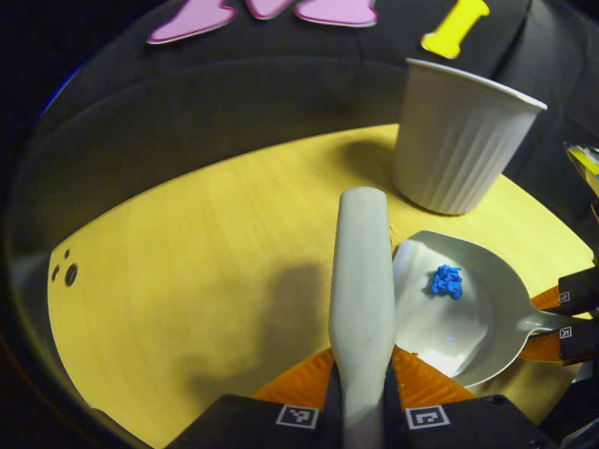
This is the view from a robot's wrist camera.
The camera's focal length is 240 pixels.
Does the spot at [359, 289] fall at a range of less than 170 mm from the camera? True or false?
True.
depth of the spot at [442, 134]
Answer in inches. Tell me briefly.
The spot at [442, 134] is at a depth of 8.1 in.
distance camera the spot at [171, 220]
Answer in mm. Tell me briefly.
The spot at [171, 220] appears at a camera distance of 333 mm.
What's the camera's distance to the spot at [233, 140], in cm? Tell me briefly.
The spot at [233, 140] is at a depth of 41.7 cm.
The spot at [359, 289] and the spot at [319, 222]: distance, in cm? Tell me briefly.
The distance of the spot at [359, 289] from the spot at [319, 222] is about 20.3 cm.
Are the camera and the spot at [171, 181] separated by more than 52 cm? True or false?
False.
